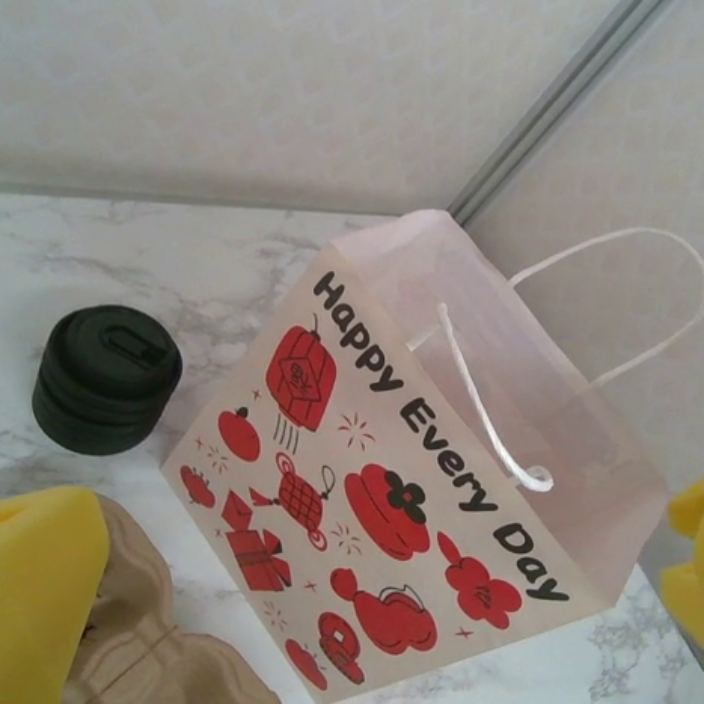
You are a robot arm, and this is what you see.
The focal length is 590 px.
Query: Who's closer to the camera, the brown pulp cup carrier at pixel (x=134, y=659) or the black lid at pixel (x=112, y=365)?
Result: The brown pulp cup carrier
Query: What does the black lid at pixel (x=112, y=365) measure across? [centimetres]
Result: 8.3 centimetres
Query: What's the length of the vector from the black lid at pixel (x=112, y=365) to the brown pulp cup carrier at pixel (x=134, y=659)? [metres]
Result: 0.178 metres
